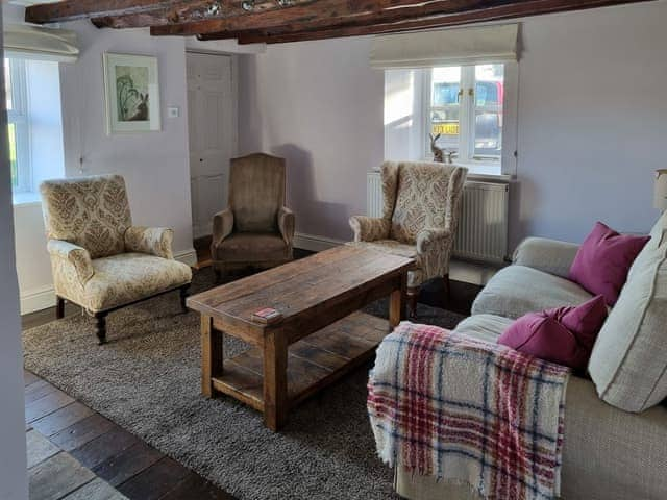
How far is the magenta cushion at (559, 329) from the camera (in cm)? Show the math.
Endpoints: (501, 334), (598, 333)
True size: about 31.3 cm
Size in pixels = sqrt((598 - 501)^2 + (334 - 333)^2) = 97 px
Focal length: about 590 px
Depth = focal length * true size / size in pixels = 590 * 31.3 / 97 = 190.4 cm
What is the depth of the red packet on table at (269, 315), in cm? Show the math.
Endpoints: (252, 319), (282, 312)
True size: about 13.5 cm
Size in pixels = sqrt((282 - 252)^2 + (319 - 312)^2) = 31 px
Depth = focal length * true size / size in pixels = 590 * 13.5 / 31 = 256.9 cm
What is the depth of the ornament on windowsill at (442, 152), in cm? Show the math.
Endpoints: (440, 133), (440, 163)
True size: about 24.5 cm
Size in pixels = 163 - 133 = 30 px
Depth = focal length * true size / size in pixels = 590 * 24.5 / 30 = 481.8 cm
